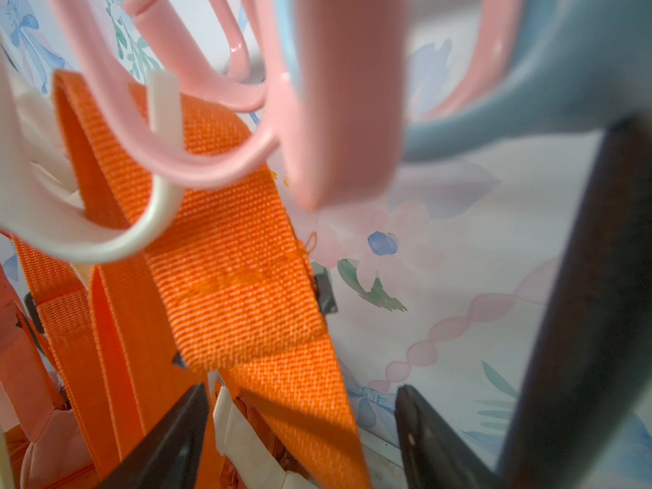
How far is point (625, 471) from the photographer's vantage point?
268 millimetres

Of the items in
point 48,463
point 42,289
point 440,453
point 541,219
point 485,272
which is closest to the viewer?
point 440,453

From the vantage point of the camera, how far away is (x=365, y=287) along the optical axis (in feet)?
1.056

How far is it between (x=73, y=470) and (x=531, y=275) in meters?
0.502

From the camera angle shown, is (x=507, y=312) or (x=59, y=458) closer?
(x=507, y=312)

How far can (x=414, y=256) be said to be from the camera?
0.271m

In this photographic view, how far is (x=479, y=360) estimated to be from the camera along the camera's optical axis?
11.44 inches

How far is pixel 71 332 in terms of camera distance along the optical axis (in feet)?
0.542

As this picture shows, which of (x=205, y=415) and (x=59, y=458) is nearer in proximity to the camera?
(x=205, y=415)

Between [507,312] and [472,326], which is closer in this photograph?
[507,312]

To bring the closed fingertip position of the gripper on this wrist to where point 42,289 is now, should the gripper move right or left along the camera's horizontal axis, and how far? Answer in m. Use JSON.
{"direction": "left", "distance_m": 0.167}

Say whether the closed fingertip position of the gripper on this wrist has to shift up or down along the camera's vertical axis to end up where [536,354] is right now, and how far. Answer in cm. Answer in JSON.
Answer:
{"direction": "up", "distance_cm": 2.9}

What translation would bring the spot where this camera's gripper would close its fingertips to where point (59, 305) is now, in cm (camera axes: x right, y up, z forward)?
(-16.2, 1.5, 6.5)

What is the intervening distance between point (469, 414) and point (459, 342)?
0.343 ft

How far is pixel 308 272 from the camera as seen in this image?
7.5cm

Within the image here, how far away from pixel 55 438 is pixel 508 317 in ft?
1.592

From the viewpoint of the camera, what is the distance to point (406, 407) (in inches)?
3.42

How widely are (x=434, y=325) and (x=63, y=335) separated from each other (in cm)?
31.3

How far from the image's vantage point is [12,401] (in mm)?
245

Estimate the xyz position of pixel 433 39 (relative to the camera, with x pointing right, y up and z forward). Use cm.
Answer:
(7.0, 12.6, 18.6)

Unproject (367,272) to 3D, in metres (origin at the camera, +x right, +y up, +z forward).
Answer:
(0.044, -0.030, 0.310)

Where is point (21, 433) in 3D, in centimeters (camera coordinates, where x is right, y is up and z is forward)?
(-32.8, -19.0, 26.8)

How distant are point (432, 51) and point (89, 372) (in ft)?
1.028

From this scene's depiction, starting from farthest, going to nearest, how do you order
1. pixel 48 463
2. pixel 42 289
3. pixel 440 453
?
pixel 48 463, pixel 42 289, pixel 440 453

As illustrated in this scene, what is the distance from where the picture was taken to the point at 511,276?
0.235 metres

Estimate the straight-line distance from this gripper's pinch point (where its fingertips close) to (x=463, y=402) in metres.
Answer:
0.311

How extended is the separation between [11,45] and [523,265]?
2.751 ft
